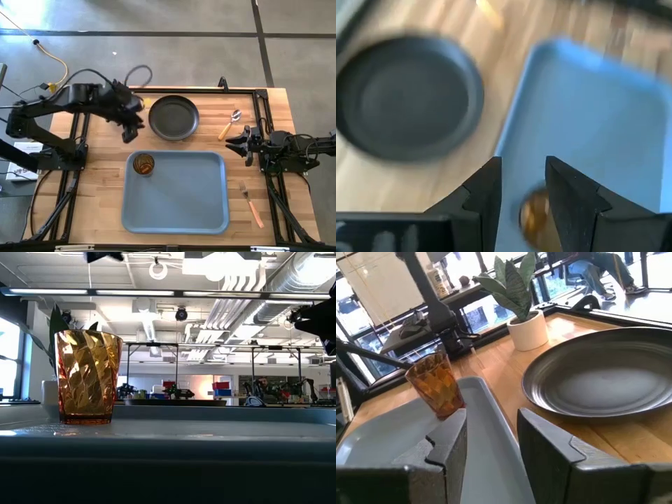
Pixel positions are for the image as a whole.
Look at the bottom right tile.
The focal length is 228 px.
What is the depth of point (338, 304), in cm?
315.8
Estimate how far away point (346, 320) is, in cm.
324.1
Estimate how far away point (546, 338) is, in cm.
59.4
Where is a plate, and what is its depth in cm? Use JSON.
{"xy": [609, 381], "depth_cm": 36.8}
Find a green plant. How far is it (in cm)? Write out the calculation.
Pixel: (516, 288)
Endpoints: (497, 302), (534, 266)
Apparent size = √((534 - 497)² + (302 - 266)²) = 52 px
Real size ≈ 12.1 cm
Distance = focal length × real size / apparent size = 228 × 12.1 / 52 = 53.1 cm
